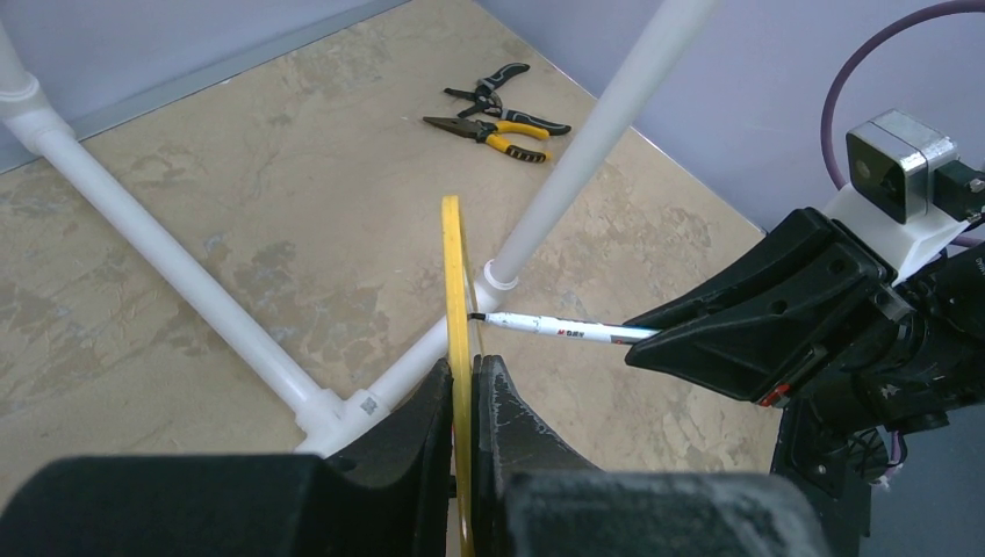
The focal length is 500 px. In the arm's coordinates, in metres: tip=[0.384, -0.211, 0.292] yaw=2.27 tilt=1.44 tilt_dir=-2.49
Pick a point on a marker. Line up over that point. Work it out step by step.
Marker: pixel (620, 337)
Where the gripper would land: (361, 512)
Error right in the picture ≈ 0.105 m
Error up in the picture ≈ 0.064 m
Picture right, in the arm's axes = (cos(yaw), sin(yaw)) = (cos(2.27), sin(2.27)) = (-0.644, 0.765)
Picture up, in the arm's axes = (-sin(yaw), cos(yaw)) = (-0.765, -0.644)
Move = error right · picture right + error up · picture up = 0.105 · (-0.644, 0.765) + 0.064 · (-0.765, -0.644) = (-0.117, 0.039) m
Goal = tip + move = (0.384, -0.211) + (-0.117, 0.039) = (0.267, -0.172) m
Distance to move = √((-0.117)² + 0.039²) = 0.123 m
Lined up before the move (within 0.02 m)? 0.123 ≥ 0.02, so no
